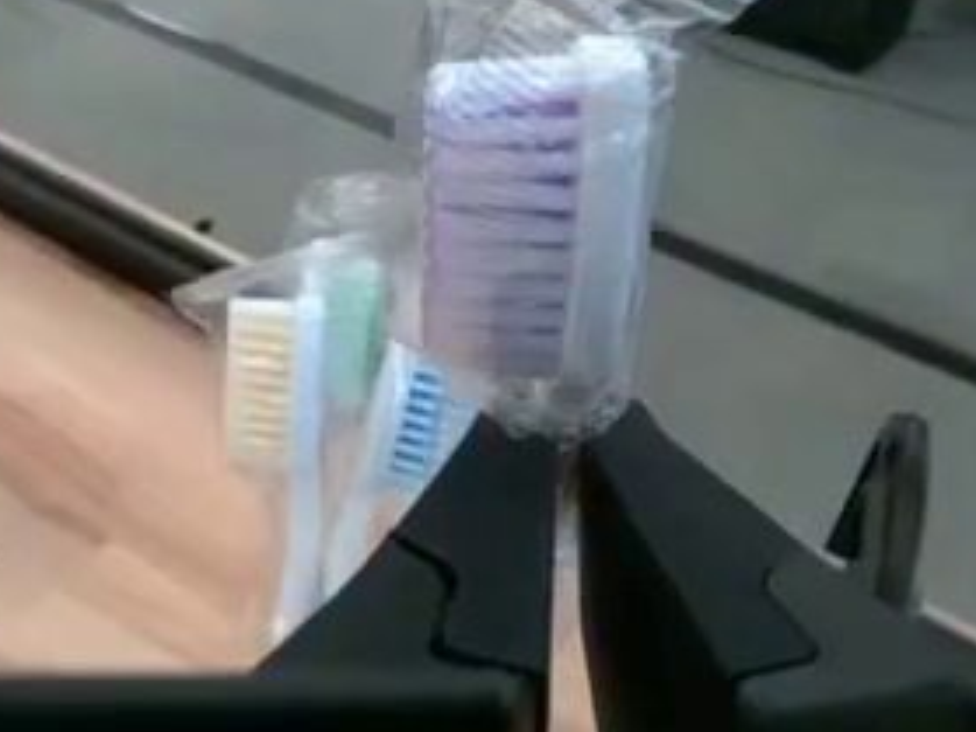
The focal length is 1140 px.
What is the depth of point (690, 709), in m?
0.066
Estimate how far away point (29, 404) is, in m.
0.408
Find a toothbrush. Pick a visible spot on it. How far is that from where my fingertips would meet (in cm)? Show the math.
Where the fingertips would meet: at (561, 444), depth ≈ 10.9 cm
Toothbrush: at (533, 120), depth ≈ 9.4 cm
Ahead = object depth − fingertip depth = 9.4 − 10.9 = -1.5 cm
Right of the fingertips ≈ -0.4 cm
Down from the fingertips ≈ -2.9 cm
Straight-line distance = √(ahead² + right² + down²) = √((-1.5)² + (-0.4)² + (-2.9)²) = 3.3 cm
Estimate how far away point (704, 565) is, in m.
0.071
